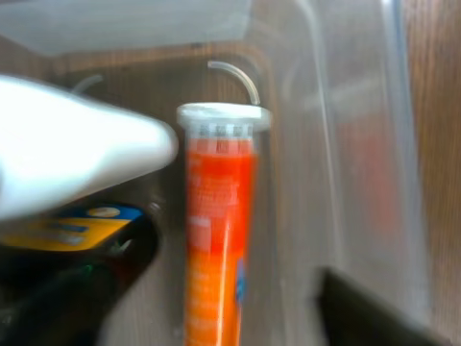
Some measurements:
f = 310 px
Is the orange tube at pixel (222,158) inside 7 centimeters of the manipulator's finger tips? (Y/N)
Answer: Y
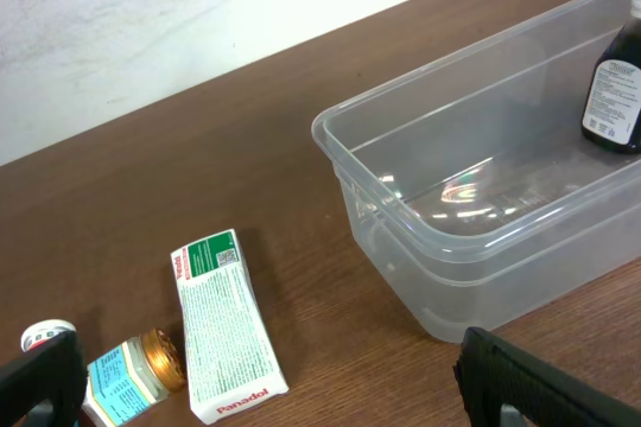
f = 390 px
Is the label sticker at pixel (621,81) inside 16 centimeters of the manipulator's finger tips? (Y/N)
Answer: N
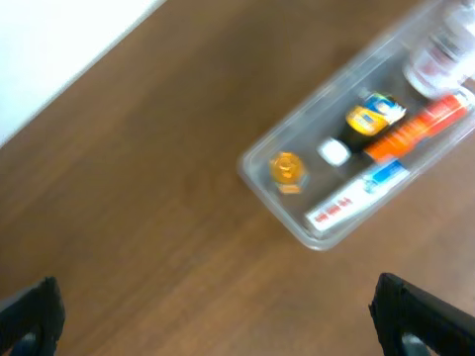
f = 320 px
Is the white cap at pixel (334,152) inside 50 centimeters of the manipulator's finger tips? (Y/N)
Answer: Y
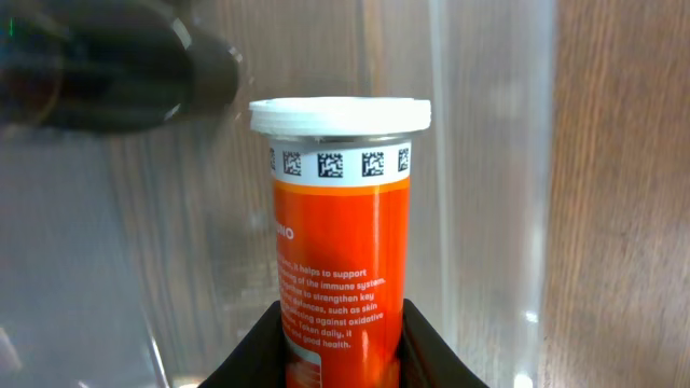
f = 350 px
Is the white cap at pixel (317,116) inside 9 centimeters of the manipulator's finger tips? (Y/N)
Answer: Y
